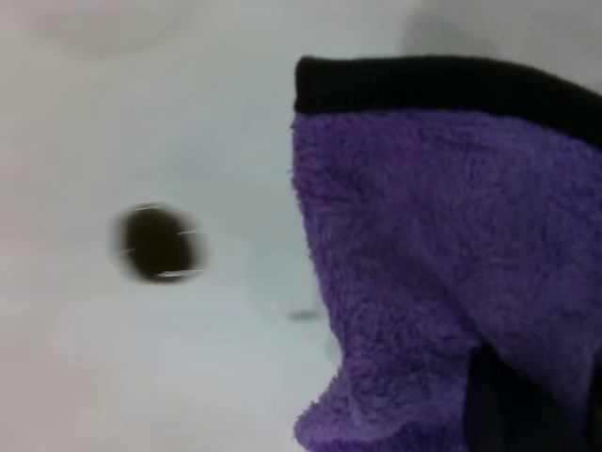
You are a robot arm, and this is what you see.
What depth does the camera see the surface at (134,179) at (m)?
0.204m.
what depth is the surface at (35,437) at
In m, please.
0.238m.
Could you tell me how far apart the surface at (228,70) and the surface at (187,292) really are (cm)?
8.0cm.
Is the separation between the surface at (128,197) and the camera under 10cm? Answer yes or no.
No.
